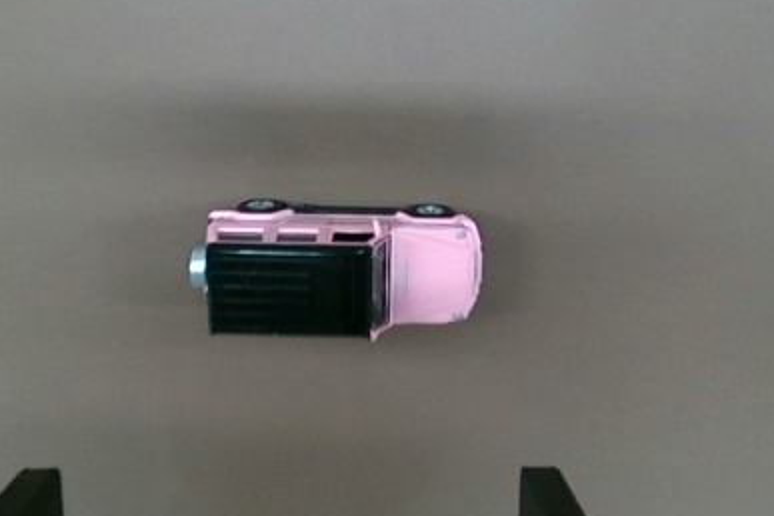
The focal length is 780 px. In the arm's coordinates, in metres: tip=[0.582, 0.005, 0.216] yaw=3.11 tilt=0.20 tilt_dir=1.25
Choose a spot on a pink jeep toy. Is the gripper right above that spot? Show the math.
Pink jeep toy: pixel (281, 269)
Spot straight below the gripper: (341, 217)
Error right in the image: about -0.024 m
Error up in the image: about -0.016 m
Image right, in the arm's axes = (cos(yaw), sin(yaw)) = (cos(3.11), sin(3.11)) = (-1.000, 0.032)
Image up, in the arm's axes = (-sin(yaw), cos(yaw)) = (-0.032, -1.000)
Move = error right * image right + error up * image up = -0.024 * (-1.000, 0.032) + (-0.016) * (-0.032, -1.000) = (0.025, 0.015) m
New position = tip + move = (0.582, 0.005) + (0.025, 0.015) = (0.607, 0.020) m
Length of the move = sqrt(0.025^2 + 0.015^2) = 0.029 m
Lined up (within 0.02 m)? 0.029 >= 0.02, so no
